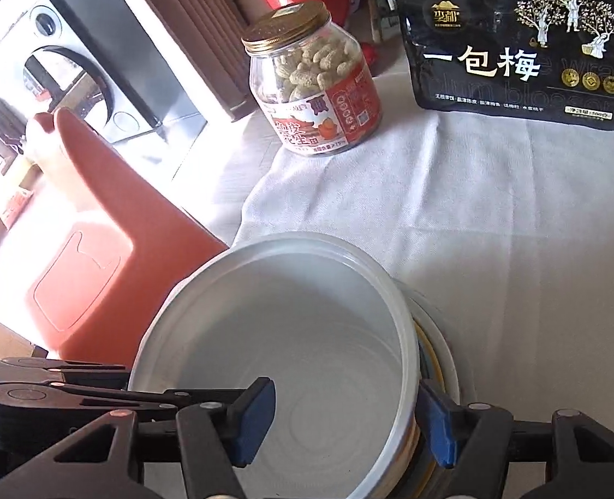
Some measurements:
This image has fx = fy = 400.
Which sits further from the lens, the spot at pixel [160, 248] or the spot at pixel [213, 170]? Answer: spot at pixel [213, 170]
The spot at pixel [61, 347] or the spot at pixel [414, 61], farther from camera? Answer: spot at pixel [61, 347]
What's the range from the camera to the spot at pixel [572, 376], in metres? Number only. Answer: 0.221
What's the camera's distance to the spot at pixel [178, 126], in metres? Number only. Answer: 1.595
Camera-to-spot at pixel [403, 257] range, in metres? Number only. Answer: 0.328
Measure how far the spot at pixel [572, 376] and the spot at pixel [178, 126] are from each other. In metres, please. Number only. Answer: 1.664
